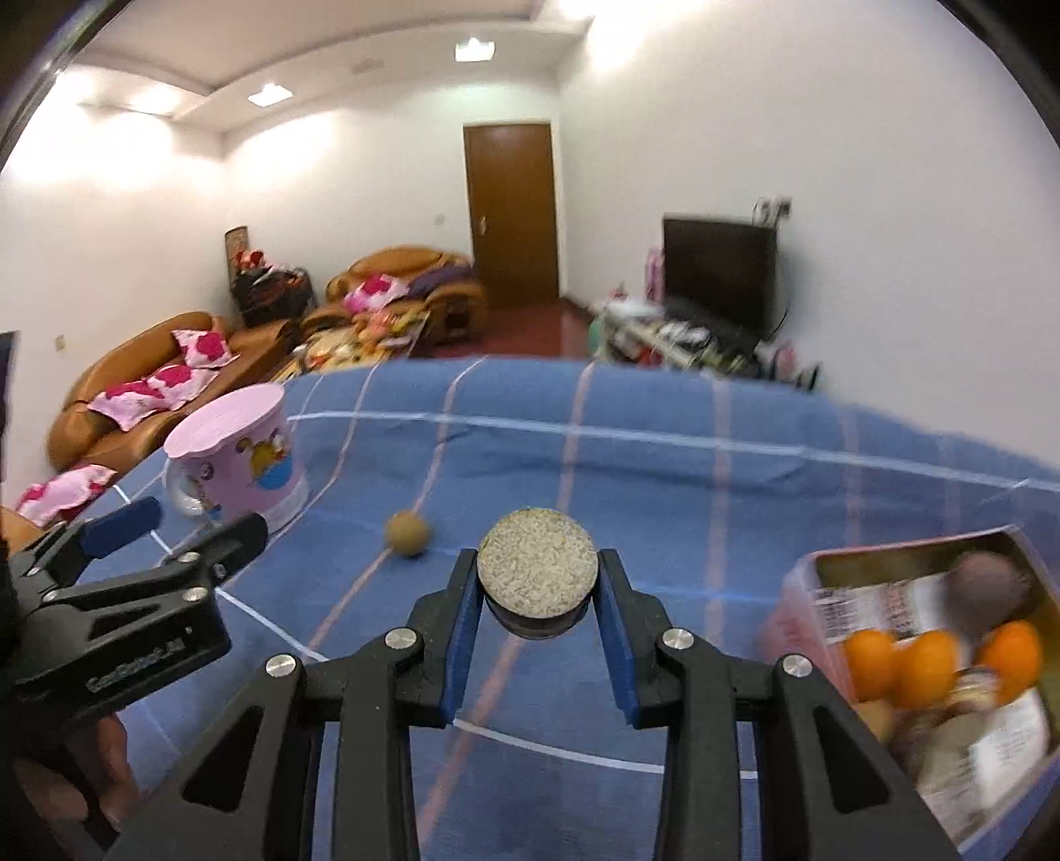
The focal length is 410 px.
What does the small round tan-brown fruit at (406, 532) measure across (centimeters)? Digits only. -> 2.7
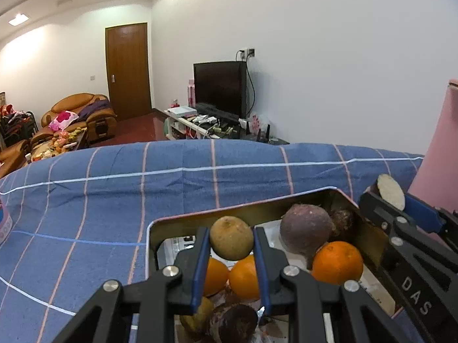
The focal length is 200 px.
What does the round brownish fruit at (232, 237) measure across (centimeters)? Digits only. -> 2.4
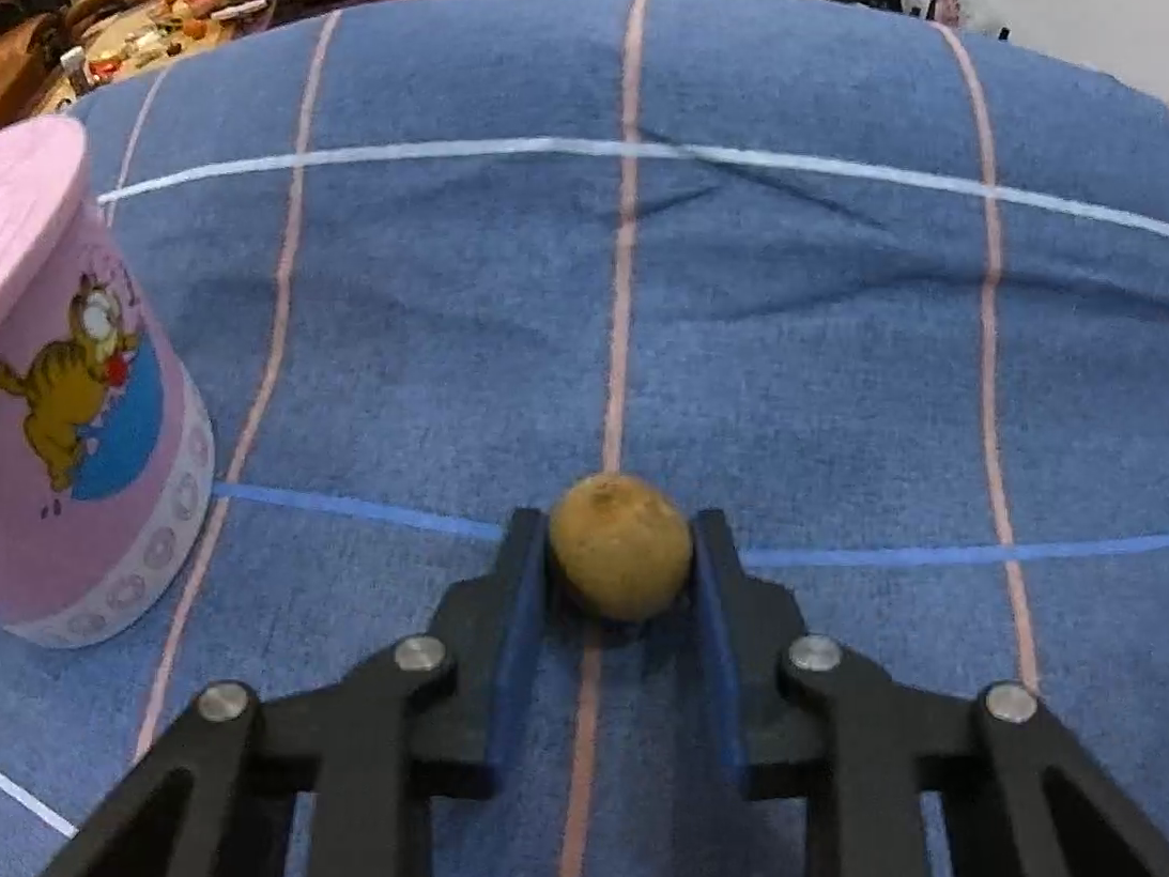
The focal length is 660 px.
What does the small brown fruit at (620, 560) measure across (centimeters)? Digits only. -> 2.7
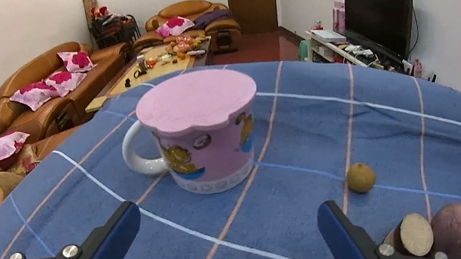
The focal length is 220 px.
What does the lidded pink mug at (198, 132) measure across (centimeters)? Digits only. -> 8.1
